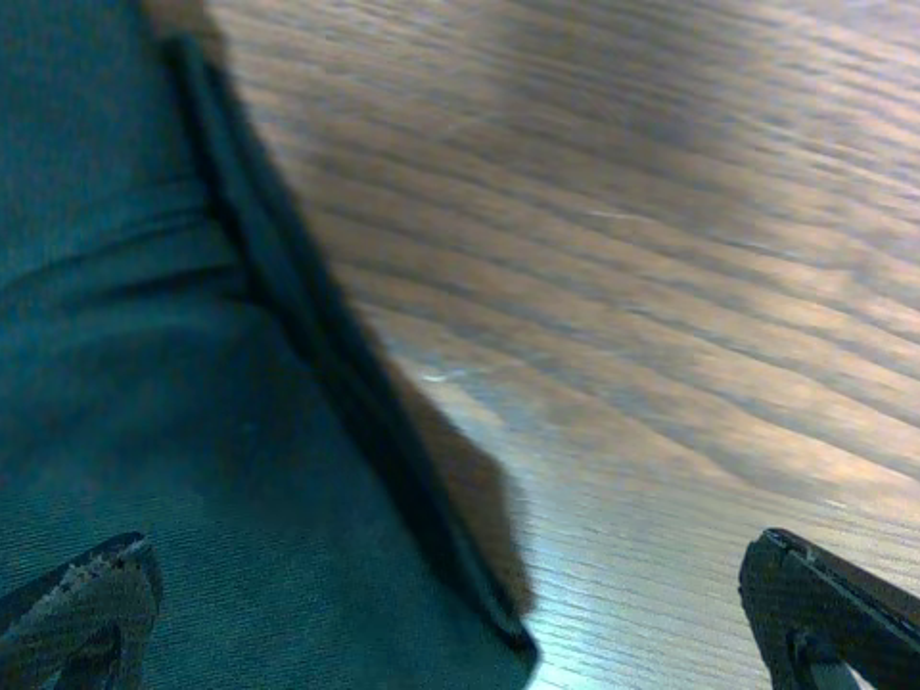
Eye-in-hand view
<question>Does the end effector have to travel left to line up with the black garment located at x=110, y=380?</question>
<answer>Yes.</answer>
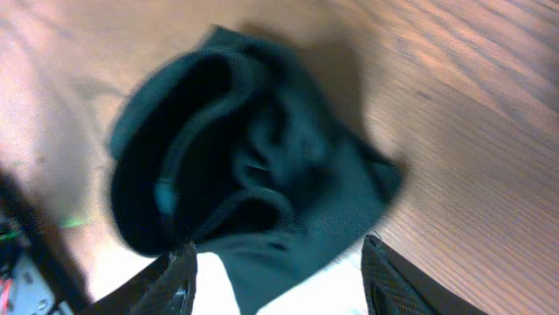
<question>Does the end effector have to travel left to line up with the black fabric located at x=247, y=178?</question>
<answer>Yes.</answer>
